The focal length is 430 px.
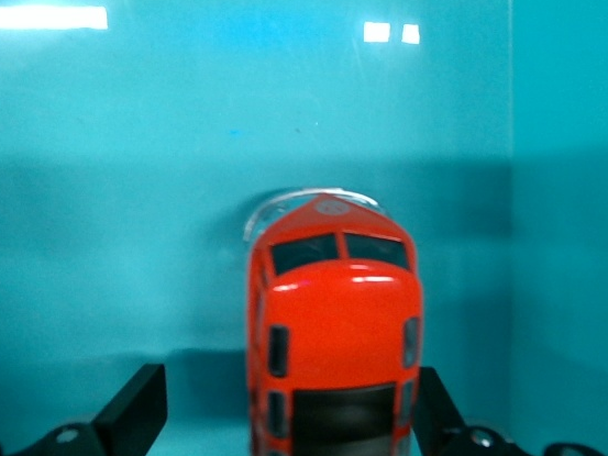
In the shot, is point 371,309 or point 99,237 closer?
point 371,309

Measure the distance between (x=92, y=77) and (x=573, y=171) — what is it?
15.4 centimetres

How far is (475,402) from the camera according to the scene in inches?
7.23

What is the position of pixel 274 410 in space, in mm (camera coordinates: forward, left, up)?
(108, 7, -46)

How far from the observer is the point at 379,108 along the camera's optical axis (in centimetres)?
14.7

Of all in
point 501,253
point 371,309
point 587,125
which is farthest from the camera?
point 501,253

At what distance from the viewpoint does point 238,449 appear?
0.573 ft

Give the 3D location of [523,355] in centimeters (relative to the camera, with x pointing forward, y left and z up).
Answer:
(17.0, -9.0, -5.2)

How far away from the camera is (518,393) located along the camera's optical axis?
0.177m

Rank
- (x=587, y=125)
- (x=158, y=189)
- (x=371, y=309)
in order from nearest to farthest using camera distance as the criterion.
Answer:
(x=371, y=309), (x=587, y=125), (x=158, y=189)

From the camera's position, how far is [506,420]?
188mm

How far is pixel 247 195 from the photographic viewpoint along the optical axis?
14.9cm

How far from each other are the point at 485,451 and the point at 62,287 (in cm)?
14.0

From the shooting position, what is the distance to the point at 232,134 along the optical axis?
14.3 centimetres

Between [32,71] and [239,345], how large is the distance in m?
0.114

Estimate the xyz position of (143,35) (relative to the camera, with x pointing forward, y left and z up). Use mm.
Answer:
(132, 50, 60)

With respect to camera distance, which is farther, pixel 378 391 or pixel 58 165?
pixel 58 165

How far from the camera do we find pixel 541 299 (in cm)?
15.4

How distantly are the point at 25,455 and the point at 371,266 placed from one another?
0.316 ft

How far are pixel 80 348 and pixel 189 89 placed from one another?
0.327ft

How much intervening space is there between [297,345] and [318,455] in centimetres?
3.2

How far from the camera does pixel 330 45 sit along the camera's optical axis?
139 mm
